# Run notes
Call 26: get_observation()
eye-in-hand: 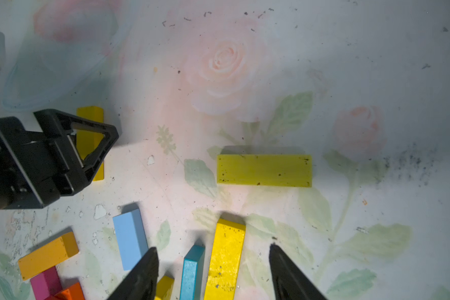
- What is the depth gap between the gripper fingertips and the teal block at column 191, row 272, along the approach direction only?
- about 4.0 centimeters
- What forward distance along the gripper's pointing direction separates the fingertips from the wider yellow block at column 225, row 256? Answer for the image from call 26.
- about 5.0 centimeters
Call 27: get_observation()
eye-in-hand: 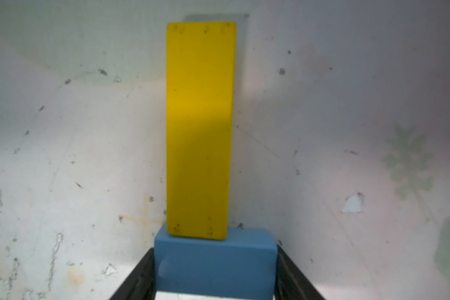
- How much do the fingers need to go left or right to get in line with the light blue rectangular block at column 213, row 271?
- 0.2 centimeters right
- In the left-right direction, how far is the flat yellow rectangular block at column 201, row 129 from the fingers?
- 0.4 centimeters left
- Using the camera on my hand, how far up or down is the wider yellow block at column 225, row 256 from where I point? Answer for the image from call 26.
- 7.7 centimeters down
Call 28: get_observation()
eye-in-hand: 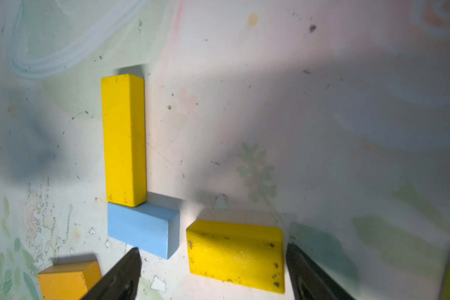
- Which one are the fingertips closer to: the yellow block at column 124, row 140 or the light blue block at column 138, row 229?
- the light blue block
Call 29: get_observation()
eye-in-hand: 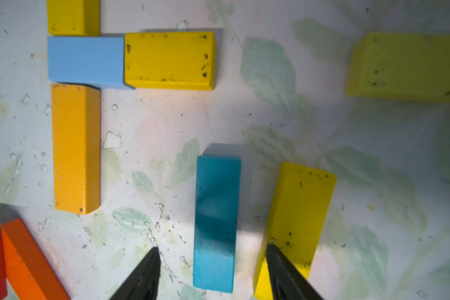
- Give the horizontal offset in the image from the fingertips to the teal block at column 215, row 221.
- 0.4 centimeters right
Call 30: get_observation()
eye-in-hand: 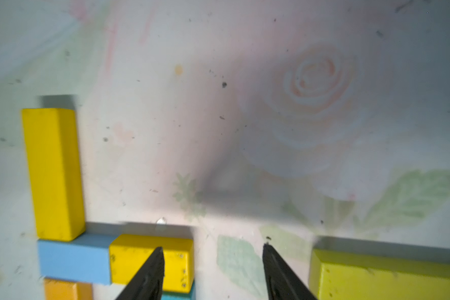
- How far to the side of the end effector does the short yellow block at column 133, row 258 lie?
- 5.3 centimeters left
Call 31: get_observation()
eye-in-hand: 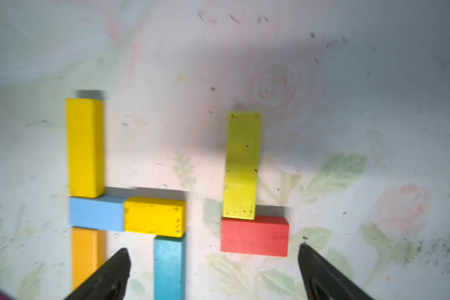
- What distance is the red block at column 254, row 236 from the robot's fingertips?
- about 7.3 centimeters
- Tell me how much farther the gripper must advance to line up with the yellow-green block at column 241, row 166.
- about 6.7 centimeters
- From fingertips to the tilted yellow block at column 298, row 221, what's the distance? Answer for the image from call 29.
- about 5.8 centimeters
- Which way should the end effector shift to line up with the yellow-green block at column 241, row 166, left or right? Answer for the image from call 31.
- right
